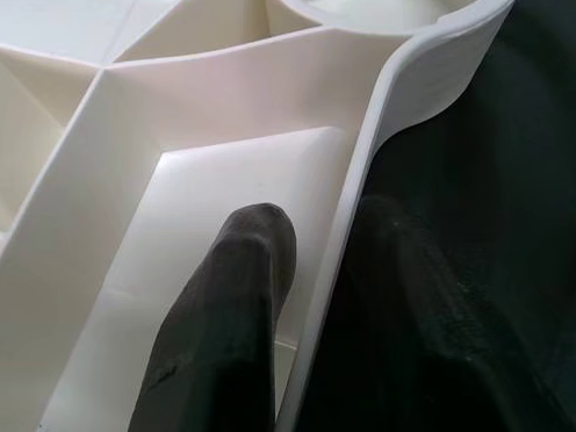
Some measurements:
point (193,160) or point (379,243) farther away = Point (193,160).
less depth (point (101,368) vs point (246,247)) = Point (246,247).
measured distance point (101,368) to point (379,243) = 84 millimeters.
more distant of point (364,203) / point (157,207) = Point (157,207).
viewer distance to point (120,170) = 131 millimeters.
